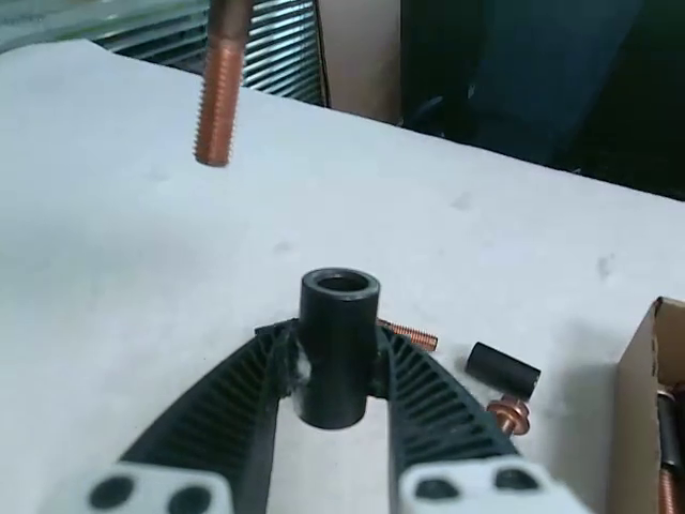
[request] How much distance separates the camera from the sleeve? Roughly is fine. Tell me briefly.
[reply] About 5 in from the camera.
